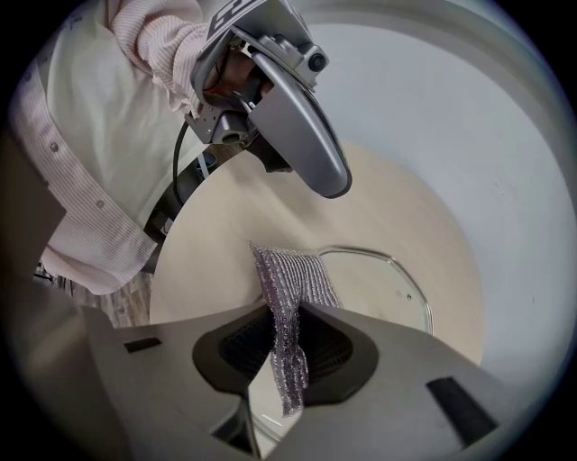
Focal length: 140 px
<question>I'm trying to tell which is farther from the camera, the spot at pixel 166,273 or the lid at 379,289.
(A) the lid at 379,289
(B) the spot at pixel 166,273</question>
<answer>A</answer>
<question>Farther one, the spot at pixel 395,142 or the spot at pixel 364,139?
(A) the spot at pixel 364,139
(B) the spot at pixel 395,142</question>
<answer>A</answer>
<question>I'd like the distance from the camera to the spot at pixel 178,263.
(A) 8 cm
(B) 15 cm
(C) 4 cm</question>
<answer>B</answer>
